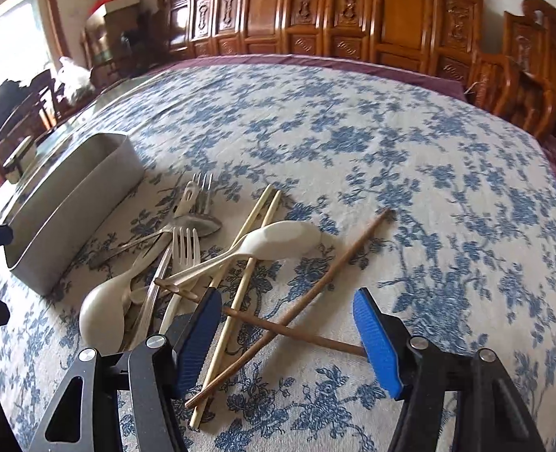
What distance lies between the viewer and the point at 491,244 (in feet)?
0.531

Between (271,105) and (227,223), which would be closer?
(227,223)

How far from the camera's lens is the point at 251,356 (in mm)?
135

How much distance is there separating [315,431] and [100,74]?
2.062 meters

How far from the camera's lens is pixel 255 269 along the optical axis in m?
0.177

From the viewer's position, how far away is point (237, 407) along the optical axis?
117 mm

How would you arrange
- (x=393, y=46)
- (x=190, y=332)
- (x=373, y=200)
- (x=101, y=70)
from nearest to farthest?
1. (x=190, y=332)
2. (x=373, y=200)
3. (x=393, y=46)
4. (x=101, y=70)

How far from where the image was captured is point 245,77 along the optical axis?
0.467 meters

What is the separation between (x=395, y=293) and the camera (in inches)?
5.99

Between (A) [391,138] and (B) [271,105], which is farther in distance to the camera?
(B) [271,105]

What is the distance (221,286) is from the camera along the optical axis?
17.1 centimetres

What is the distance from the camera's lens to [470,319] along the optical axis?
0.128 m

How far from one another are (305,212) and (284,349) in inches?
4.38

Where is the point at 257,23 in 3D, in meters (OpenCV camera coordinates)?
(-0.122, -1.075, 1.006)

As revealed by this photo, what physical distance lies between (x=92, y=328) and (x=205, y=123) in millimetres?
305

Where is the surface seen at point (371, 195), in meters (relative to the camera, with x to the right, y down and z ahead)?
(0.083, -0.028, 0.211)

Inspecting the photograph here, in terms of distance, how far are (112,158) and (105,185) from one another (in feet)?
0.099

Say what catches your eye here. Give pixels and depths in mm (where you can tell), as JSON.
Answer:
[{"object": "pale chopsticks", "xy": [244, 283], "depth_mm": 165}, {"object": "small white spoon", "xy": [273, 236], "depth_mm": 171}, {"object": "tray", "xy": [69, 208]}]
